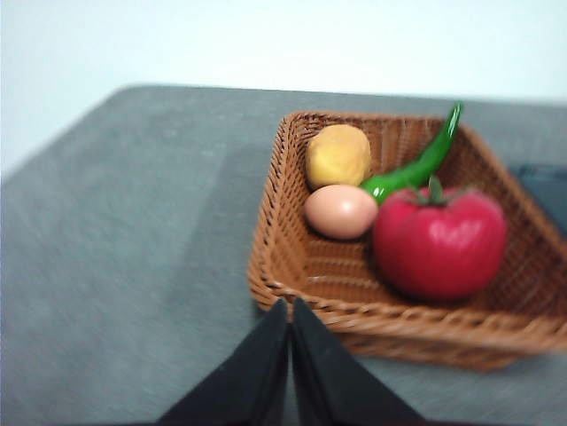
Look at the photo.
In a swap of the tomato at (438, 241) and the lumpy yellow fruit at (337, 155), is the lumpy yellow fruit at (337, 155)'s trip across the image toward the right or left?
right

Which side edge of the image is the lumpy yellow fruit at (337, 155) not nearer to than the tomato at (438, 241), left or right?
right

To tow the green chilli pepper at (416, 164) toward the nearer side edge of the picture, do you pull it right?
yes

With two side-by-side cameras at this spot, which would have the bigger pixel offset between views: the lumpy yellow fruit at (337, 155) or the tomato at (438, 241)?
the tomato

